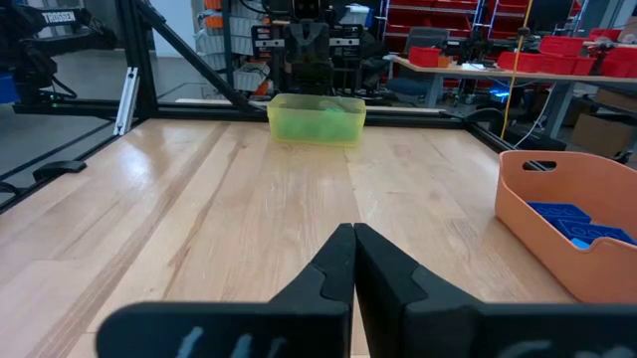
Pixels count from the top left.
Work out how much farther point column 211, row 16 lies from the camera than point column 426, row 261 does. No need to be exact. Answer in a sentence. Measured from the camera, point column 211, row 16 sits behind point column 426, row 261 by 2002 millimetres.
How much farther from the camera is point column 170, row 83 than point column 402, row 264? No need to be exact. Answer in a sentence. The range offset of point column 170, row 83 beyond point column 402, row 264 is 3548 millimetres.
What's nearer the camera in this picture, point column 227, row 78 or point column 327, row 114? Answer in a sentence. Between point column 227, row 78 and point column 327, row 114, the one that comes first in depth is point column 327, row 114.
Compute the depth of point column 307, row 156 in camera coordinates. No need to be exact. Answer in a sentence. In this image, the depth of point column 307, row 156 is roughly 554 millimetres.
